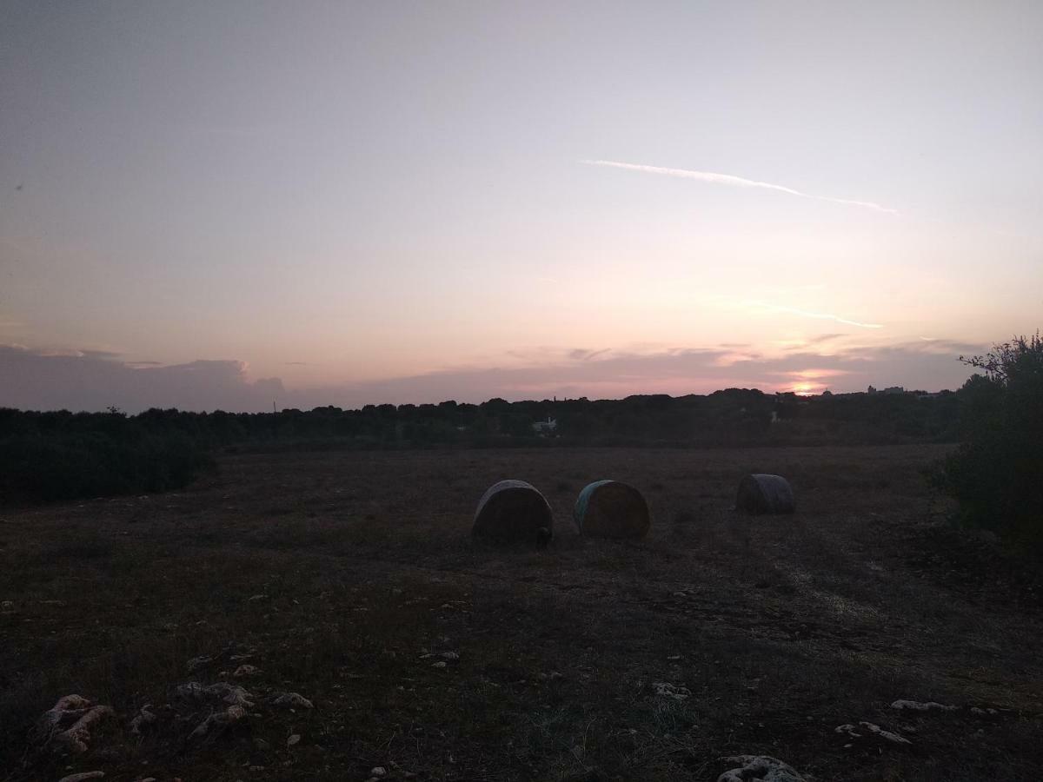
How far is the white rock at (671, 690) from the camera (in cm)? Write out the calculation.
Endpoints: (652, 686), (690, 696)
True size: about 34.6 cm
Apparent size = sqrt((690 - 652)^2 + (696 - 686)^2) = 39 px
Focal length: about 710 px
Depth = focal length * true size / apparent size = 710 * 34.6 / 39 = 629.9 cm
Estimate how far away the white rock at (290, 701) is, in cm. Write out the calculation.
Endpoints: (272, 700), (312, 703)
True size: about 31.9 cm
Apparent size = sqrt((312 - 272)^2 + (703 - 700)^2) = 40 px
Depth = focal length * true size / apparent size = 710 * 31.9 / 40 = 566.2 cm
